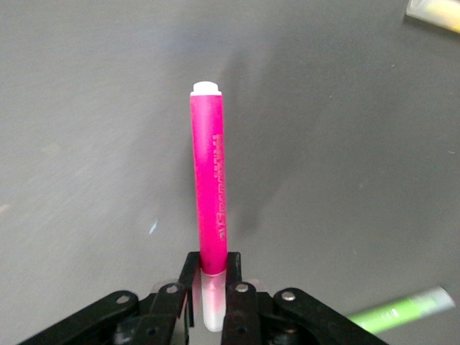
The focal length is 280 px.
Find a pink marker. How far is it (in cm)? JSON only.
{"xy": [206, 103], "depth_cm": 12.5}
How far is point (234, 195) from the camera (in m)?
0.21
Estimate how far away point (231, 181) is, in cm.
20.8
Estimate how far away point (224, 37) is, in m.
0.18
